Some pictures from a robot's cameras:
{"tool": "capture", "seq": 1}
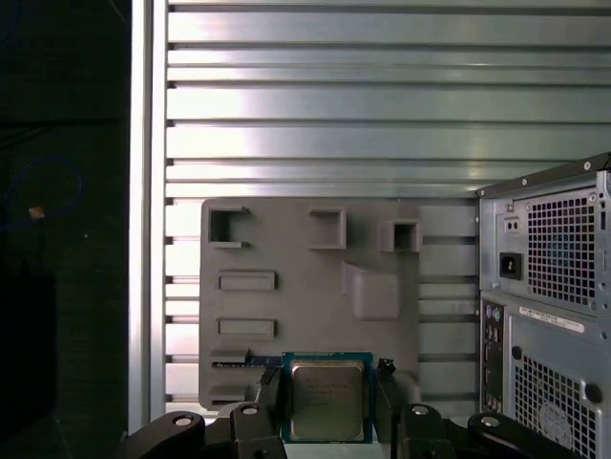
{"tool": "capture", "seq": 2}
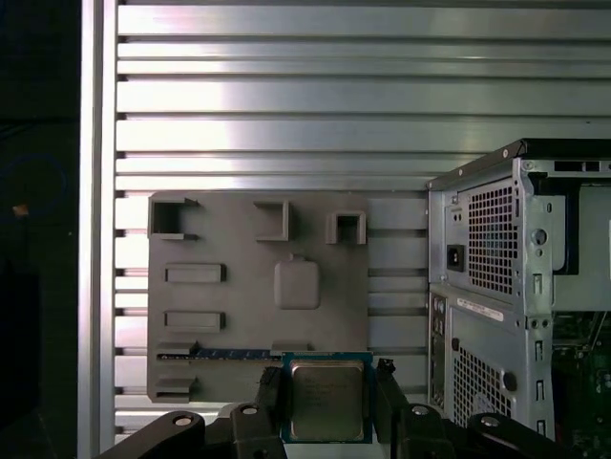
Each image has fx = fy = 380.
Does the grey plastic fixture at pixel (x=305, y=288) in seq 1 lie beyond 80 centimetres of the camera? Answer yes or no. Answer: No.
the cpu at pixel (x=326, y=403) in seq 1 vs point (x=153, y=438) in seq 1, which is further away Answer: The cpu at pixel (x=326, y=403) in seq 1.
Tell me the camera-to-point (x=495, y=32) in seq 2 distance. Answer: About 39 centimetres.
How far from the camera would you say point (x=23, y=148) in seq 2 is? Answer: About 123 centimetres.
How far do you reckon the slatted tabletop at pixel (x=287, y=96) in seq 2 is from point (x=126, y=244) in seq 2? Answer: About 22 centimetres.
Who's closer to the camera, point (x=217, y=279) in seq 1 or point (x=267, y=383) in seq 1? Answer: Point (x=267, y=383) in seq 1.
